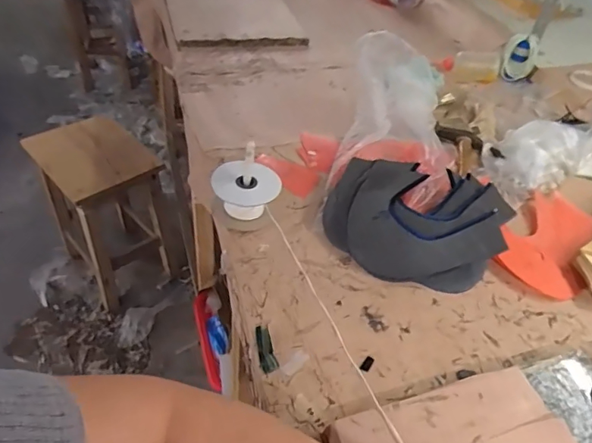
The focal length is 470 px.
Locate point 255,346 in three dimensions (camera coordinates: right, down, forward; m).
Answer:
(-0.044, 0.136, 0.517)

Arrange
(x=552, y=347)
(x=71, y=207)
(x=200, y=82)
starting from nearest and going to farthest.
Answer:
(x=552, y=347)
(x=200, y=82)
(x=71, y=207)

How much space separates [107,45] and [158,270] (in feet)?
4.244

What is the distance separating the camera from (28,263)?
146.9 cm

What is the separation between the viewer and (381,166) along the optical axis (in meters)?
0.699

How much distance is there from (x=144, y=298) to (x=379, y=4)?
1.097 metres

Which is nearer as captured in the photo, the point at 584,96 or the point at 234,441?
the point at 234,441

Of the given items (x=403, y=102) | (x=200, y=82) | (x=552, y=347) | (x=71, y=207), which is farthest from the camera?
(x=71, y=207)

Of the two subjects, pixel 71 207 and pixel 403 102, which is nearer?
pixel 403 102

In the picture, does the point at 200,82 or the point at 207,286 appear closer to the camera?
the point at 200,82

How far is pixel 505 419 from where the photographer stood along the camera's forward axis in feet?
1.479

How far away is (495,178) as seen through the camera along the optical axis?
71.6cm

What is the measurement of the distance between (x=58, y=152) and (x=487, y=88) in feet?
3.412

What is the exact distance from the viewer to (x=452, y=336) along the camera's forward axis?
53.9 cm

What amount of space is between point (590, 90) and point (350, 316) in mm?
773

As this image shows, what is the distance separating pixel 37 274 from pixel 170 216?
42.4 cm

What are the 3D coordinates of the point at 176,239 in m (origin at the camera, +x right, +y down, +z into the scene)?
(-0.366, 0.056, 1.464)

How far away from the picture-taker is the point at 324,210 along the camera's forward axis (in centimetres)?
64.6

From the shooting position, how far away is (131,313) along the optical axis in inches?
53.77

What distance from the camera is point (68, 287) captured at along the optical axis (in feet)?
4.639

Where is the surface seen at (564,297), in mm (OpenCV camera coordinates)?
(344, 97, 589)

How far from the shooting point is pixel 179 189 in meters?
1.735

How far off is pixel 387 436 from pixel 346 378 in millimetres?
78
